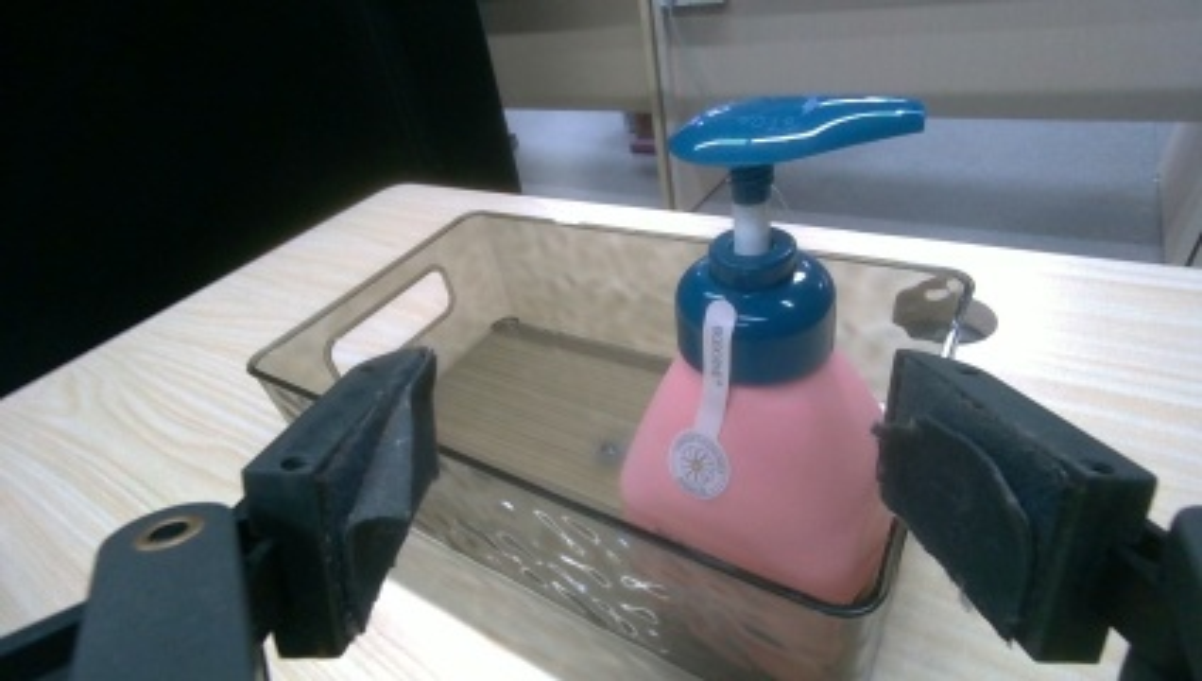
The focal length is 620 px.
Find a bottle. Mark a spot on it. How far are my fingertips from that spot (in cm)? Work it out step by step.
Where the fingertips would meet: pixel (648, 376), depth ≈ 11.2 cm
Bottle: pixel (749, 466), depth ≈ 14.6 cm
Forward = object depth - fingertip depth = 14.6 - 11.2 = 3.4 cm
Right of the fingertips ≈ 2.7 cm
Down from the fingertips ≈ 2.3 cm
Total distance = √(forward² + right² + down²) = √(3.4² + 2.7² + 2.3²) = 4.9 cm
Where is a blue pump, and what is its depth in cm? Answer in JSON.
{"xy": [752, 134], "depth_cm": 11.7}
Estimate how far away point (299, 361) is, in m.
0.285
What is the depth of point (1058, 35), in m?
1.157
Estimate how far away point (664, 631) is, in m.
0.197
